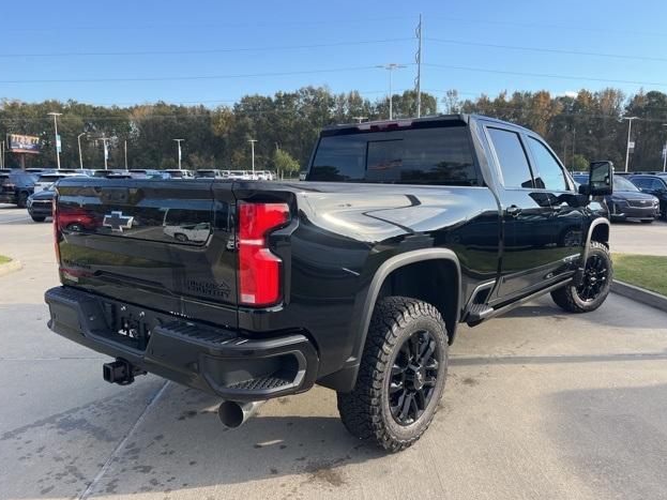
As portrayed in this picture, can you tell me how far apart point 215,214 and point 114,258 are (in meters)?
0.95

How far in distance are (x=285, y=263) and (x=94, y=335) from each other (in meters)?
1.38

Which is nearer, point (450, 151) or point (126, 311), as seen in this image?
point (126, 311)

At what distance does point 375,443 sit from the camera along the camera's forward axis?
284 centimetres

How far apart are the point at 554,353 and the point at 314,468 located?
2713 mm

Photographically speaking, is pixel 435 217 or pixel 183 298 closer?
pixel 183 298

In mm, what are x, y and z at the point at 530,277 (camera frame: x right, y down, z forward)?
(1683, 238, 4333)

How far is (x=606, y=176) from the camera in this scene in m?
5.13

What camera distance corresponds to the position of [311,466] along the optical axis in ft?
9.26

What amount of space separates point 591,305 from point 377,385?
415 centimetres

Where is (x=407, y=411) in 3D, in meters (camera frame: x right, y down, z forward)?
(0.43, 0.95, 2.98)

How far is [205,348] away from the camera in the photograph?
7.24 ft

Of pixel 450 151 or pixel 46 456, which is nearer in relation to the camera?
pixel 46 456

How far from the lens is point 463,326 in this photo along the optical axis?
5.39 metres

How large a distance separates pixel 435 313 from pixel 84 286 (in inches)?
86.2

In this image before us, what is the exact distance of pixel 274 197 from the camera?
2249 mm

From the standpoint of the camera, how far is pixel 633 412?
134 inches

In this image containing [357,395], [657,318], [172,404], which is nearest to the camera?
[357,395]

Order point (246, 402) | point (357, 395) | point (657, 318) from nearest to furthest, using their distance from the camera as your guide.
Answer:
1. point (246, 402)
2. point (357, 395)
3. point (657, 318)

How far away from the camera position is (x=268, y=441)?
3096 mm

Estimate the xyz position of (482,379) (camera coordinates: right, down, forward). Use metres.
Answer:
(1.17, 1.02, 3.99)

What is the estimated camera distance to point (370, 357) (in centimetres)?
271

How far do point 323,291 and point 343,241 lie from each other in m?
0.27
